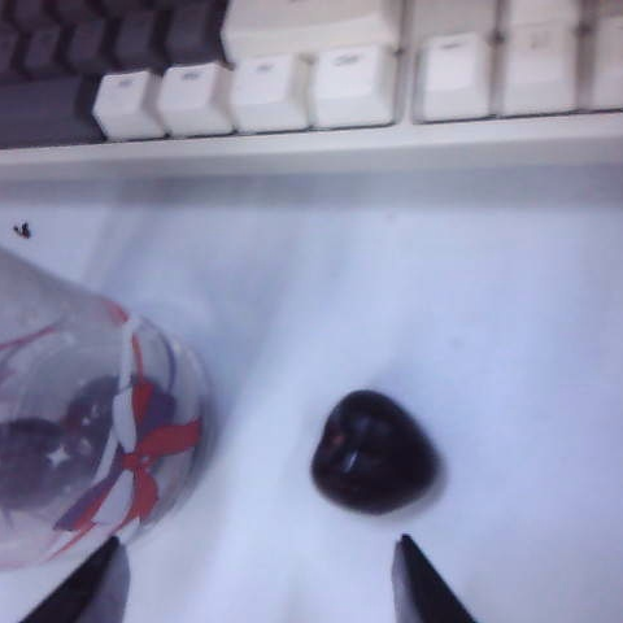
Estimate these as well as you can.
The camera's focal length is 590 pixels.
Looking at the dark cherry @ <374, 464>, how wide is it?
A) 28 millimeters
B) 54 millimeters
A
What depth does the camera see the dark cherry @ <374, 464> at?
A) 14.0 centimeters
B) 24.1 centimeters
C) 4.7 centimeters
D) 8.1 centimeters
A
